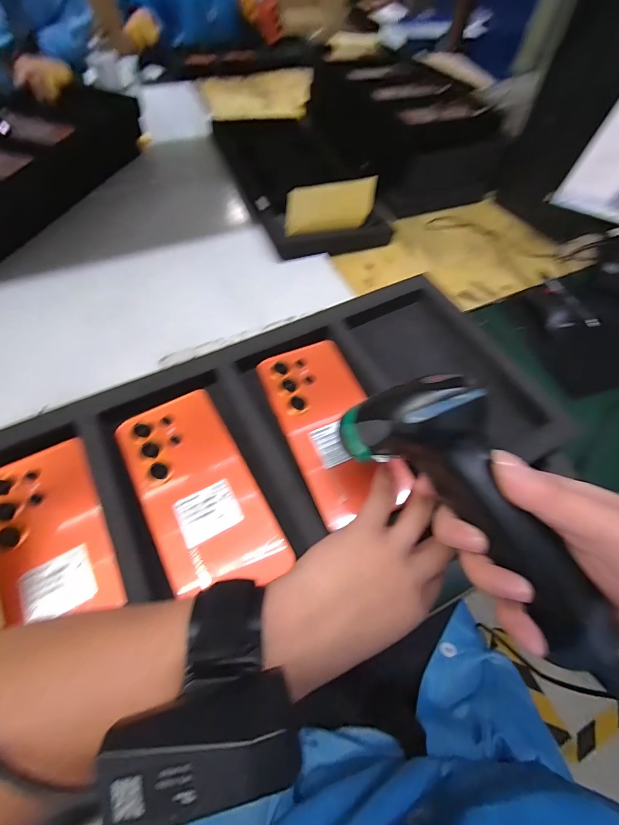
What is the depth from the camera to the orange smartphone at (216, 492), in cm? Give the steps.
Edges: (179, 396), (258, 583)
Real size across the line of sight ≈ 15.3 cm
Apparent size = √((258 - 179)² + (583 - 396)²) = 203 px
Focal length ≈ 350 px
Distance from the camera = focal length · real size / apparent size = 350 · 15.3 / 203 = 26.4 cm
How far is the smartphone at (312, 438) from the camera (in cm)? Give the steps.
Edges: (277, 354), (352, 520)
Real size across the line of sight ≈ 15.4 cm
Apparent size = √((352 - 277)² + (520 - 354)²) = 182 px
Distance from the camera = focal length · real size / apparent size = 350 · 15.4 / 182 = 29.6 cm
